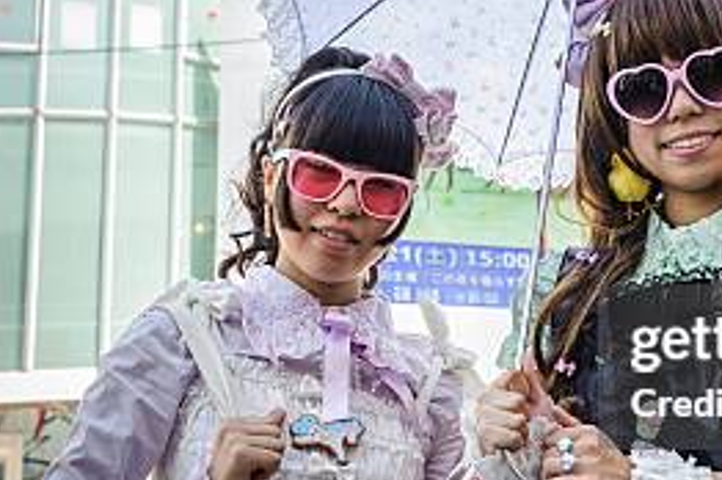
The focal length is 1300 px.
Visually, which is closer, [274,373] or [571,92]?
[274,373]

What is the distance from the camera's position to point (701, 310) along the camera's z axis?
165 centimetres

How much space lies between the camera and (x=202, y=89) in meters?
15.6

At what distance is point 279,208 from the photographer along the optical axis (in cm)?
191

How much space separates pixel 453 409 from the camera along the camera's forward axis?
1937 mm

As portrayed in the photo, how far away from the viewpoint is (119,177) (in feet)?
50.2

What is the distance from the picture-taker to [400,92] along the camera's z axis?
2002 mm

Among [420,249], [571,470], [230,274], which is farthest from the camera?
[420,249]

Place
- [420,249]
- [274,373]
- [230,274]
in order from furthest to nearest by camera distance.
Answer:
[420,249], [230,274], [274,373]

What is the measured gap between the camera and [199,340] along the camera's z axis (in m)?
1.76

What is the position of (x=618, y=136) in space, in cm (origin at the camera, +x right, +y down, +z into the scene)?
(37, -15, 182)

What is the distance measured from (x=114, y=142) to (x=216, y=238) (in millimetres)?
1652

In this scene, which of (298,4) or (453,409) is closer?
(453,409)

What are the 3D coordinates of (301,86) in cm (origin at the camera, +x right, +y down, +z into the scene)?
(-9, -23, 197)

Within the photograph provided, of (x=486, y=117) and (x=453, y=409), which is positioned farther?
(x=486, y=117)

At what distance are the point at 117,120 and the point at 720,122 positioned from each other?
1412cm

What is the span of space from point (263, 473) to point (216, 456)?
0.06m

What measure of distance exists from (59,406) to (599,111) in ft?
45.5

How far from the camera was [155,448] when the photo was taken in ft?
5.75

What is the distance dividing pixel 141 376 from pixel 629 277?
669mm

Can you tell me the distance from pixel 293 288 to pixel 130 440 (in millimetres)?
318

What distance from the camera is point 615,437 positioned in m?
1.67

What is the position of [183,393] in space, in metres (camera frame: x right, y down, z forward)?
(-0.24, 0.20, 1.77)
